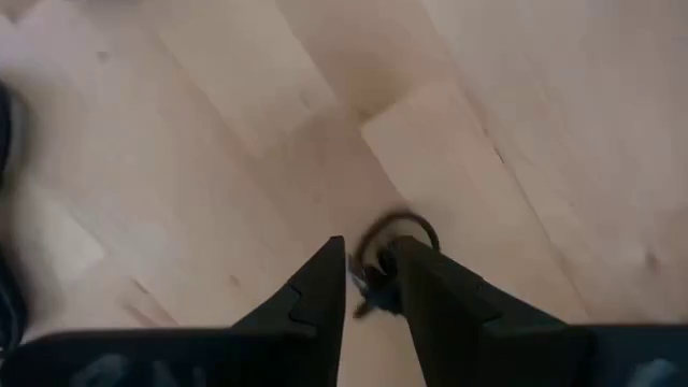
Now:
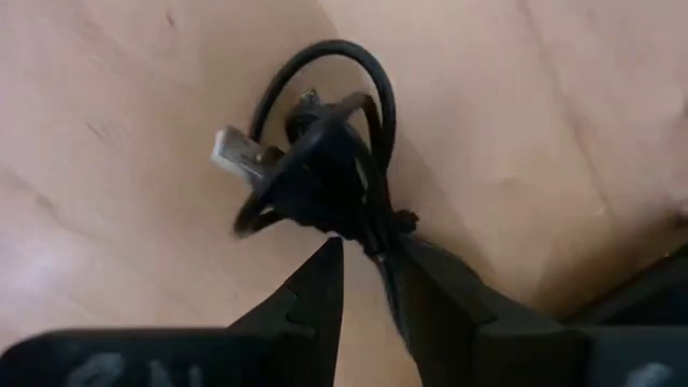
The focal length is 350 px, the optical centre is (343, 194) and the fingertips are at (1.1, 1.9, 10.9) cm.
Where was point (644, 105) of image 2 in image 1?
[615, 254]
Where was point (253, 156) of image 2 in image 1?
[360, 271]
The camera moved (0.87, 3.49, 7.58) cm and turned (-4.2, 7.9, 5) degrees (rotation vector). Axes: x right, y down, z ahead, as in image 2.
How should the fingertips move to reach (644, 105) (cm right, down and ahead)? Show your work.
In image 1: (615, 254)
Lens distortion: small
With the camera's turn undone = (615, 254) rotated by (4.2, -7.9, -5) degrees = (546, 204)
Parallax in y = 204 - 105 = 99 px
Pixels from centre = 204 - 194 = 10 px
Depth = (focal length * move down - pixels from centre * move ahead) / parallax = (350 * 3.49 - 10 * 7.58) / 99 = (1221.5 - 75.8) / 99 = 1145.7 / 99 = 11.6 cm
Right of the camera = (x - centre x) * depth / focal length = (644 - 343) * 11.6 / 350 = 10.0 cm
Down from the camera = (y - centre y) * depth / focal length = (105 - 194) * 11.6 / 350 = -2.9 cm
From the fingertips = (right, down, depth) - fingertips = (10.0, -2.9, 11.6) - (1.1, 1.9, 10.9) = (8.9, -4.8, 0.7) cm
Is that point where the fingertips would close? no
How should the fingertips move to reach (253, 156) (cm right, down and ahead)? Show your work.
In image 1: (360, 271)
Lens distortion: small
With the camera's turn undone = (360, 271) rotated by (4.2, -7.9, -5) degrees = (317, 245)
Parallax in y = 245 - 156 = 89 px
Pixels from centre = 245 - 194 = 51 px
Depth = (focal length * move down - pixels from centre * move ahead) / parallax = (350 * 3.49 - 51 * 7.58) / 89 = (1221.5 - 386.58) / 89 = 834.92 / 89 = 9.4 cm
Right of the camera = (x - centre x) * depth / focal length = (253 - 343) * 9.4 / 350 = -2.4 cm
Down from the camera = (y - centre y) * depth / focal length = (156 - 194) * 9.4 / 350 = -1.0 cm
From the fingertips = (right, down, depth) - fingertips = (-2.4, -1.0, 9.4) - (1.1, 1.9, 10.9) = (-3.5, -2.9, -1.5) cm
Is that point where the fingertips would close? no
